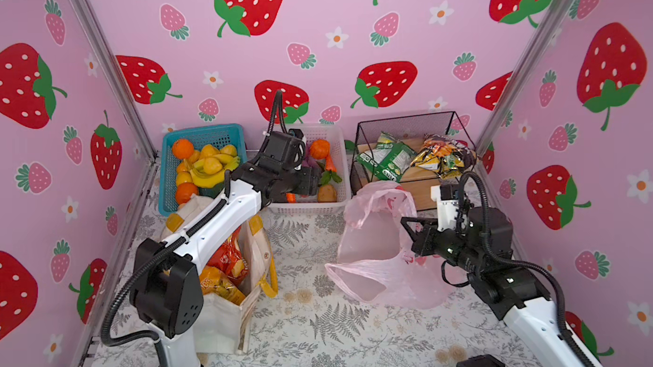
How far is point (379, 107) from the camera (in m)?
1.142
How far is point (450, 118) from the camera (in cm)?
102.7
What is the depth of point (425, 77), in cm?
106.3
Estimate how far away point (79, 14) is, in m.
0.864
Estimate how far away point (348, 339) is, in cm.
83.7
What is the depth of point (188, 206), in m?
0.826
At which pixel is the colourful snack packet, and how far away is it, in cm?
(448, 157), 92.4 cm
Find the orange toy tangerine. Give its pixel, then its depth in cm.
(183, 149), 114.9 cm
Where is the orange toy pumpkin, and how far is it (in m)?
(320, 149), 1.170 m
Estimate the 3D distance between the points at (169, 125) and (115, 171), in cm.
24.0
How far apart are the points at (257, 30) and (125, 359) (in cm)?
89.8
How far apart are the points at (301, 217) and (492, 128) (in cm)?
72.2
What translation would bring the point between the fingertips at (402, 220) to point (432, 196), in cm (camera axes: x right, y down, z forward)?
3.7, -5.5, -7.8
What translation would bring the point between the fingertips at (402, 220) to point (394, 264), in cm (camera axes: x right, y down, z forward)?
-3.2, 8.8, -4.9
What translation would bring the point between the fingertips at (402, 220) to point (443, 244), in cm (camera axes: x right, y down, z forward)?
4.5, 3.5, -11.1
